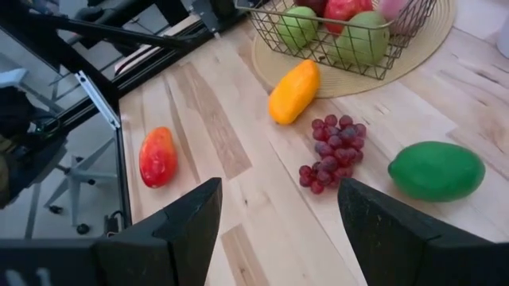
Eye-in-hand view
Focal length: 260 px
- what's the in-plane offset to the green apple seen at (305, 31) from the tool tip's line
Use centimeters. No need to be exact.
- You'd go 8 cm right and 9 cm up.
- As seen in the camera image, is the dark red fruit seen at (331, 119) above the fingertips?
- Yes.
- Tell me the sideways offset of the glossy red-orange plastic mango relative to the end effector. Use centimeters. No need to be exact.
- My estimate is 18 cm left.
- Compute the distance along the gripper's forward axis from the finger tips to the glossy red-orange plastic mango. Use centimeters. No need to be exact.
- 32 cm or so.
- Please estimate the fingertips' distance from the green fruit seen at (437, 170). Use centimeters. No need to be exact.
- Distance is 23 cm.
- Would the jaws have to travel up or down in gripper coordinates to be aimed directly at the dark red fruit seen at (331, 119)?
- Go down.
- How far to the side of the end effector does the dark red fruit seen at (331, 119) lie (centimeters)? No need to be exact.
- About 9 cm right.
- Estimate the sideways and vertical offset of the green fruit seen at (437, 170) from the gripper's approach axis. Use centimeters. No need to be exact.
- Move 17 cm right and 6 cm down.
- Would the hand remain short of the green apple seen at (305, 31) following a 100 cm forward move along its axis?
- No.
